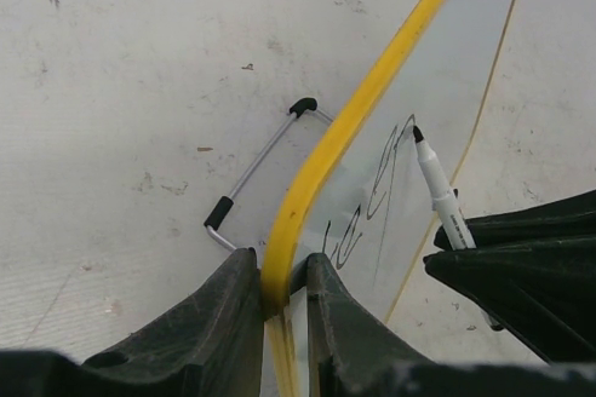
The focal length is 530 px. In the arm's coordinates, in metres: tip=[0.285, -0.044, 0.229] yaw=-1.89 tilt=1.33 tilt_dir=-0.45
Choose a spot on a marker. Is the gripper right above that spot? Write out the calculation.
Marker: at (443, 196)
Where the gripper would land: (281, 262)
Offset right in the image ≈ 0.093 m
Offset up in the image ≈ 0.053 m
Image right, in the arm's axes = (cos(yaw), sin(yaw)) = (cos(-1.89), sin(-1.89)) = (-0.314, -0.949)
Image up, in the arm's axes = (-sin(yaw), cos(yaw)) = (0.949, -0.314)
Move = offset right × image right + offset up × image up = 0.093 × (-0.314, -0.949) + 0.053 × (0.949, -0.314) = (0.021, -0.105) m
New position = tip + move = (0.285, -0.044) + (0.021, -0.105) = (0.306, -0.149) m
Distance to move = √(0.021² + (-0.105)²) = 0.107 m
Lined up (within 0.02 m)? 0.107 ≥ 0.02, so no
